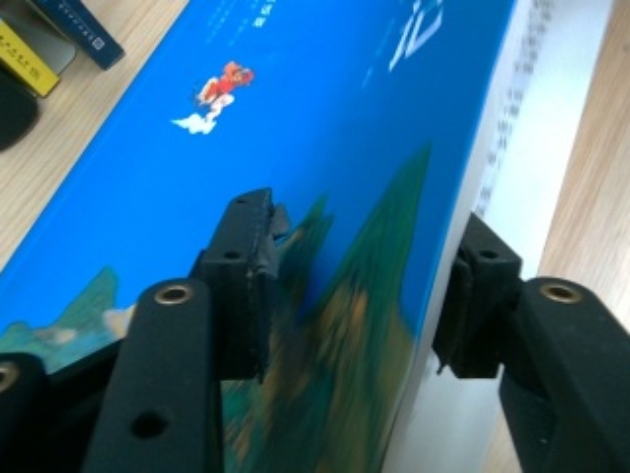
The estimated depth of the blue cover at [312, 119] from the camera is 145 millimetres.
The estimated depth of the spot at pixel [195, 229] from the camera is 137 millimetres.
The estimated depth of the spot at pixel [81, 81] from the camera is 233 millimetres.
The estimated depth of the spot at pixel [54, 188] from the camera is 204 millimetres.
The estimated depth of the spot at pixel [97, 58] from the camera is 225 millimetres.
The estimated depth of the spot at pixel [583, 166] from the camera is 154 millimetres.
